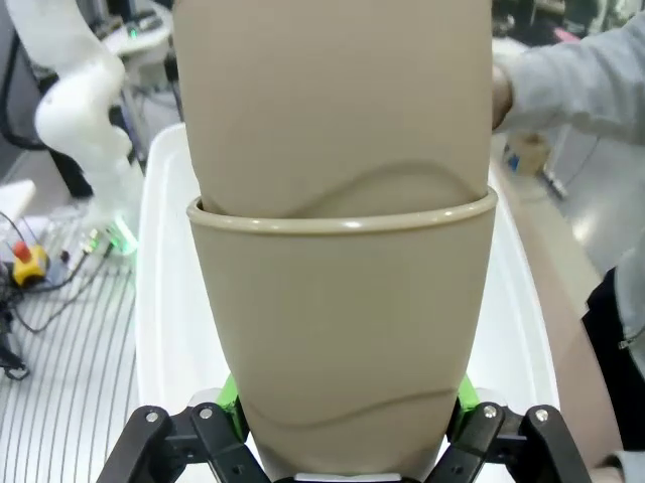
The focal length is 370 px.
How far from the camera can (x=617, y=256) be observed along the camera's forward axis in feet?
5.510

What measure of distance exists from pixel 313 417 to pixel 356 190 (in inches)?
2.11

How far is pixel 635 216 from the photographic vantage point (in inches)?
75.17

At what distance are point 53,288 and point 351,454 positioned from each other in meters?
0.817

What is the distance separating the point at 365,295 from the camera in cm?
6.6

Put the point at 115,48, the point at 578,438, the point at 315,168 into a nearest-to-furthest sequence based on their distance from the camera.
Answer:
1. the point at 315,168
2. the point at 578,438
3. the point at 115,48

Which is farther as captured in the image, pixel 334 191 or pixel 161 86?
pixel 161 86

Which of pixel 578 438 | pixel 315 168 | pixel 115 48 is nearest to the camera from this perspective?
pixel 315 168

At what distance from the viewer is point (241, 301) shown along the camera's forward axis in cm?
7.2

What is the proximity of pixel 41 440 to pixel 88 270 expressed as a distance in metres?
0.377

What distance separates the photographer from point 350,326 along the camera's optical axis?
0.068 m

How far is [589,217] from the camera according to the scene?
190.1 centimetres

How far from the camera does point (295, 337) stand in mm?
71

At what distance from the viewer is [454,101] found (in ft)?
0.189

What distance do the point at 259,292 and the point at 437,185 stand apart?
0.039 metres

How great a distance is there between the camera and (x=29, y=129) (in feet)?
9.464

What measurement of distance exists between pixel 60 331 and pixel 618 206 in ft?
9.996

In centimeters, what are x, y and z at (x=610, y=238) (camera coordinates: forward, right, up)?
(177.1, 181.1, 10.4)

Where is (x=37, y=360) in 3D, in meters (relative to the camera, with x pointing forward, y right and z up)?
(0.546, -0.572, -0.212)

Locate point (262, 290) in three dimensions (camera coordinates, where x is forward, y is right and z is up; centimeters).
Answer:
(6.8, -1.1, -0.7)

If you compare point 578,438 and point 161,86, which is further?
point 161,86

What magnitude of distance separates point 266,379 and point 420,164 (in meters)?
0.057

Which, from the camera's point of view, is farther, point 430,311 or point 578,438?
point 578,438
